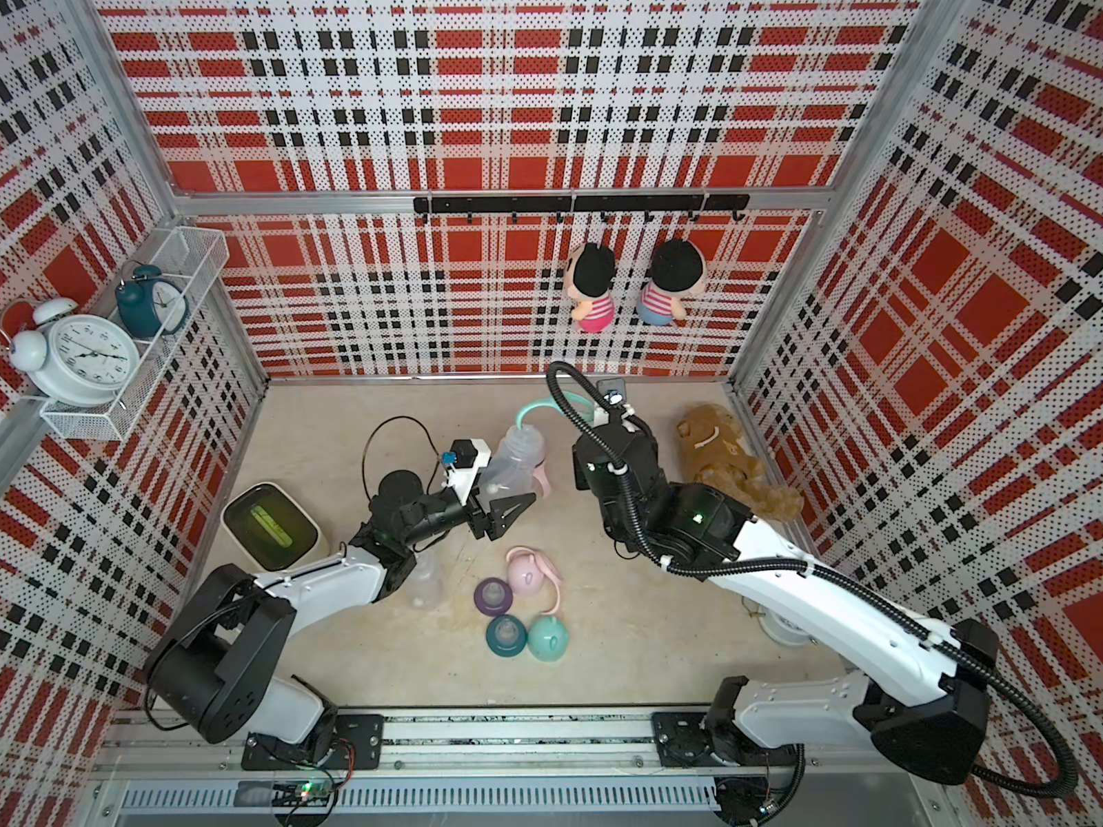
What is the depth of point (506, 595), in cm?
87.9
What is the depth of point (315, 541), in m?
0.896
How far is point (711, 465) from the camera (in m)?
0.964
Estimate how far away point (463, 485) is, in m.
0.700
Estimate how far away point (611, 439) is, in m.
0.507
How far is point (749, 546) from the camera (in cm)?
46.1
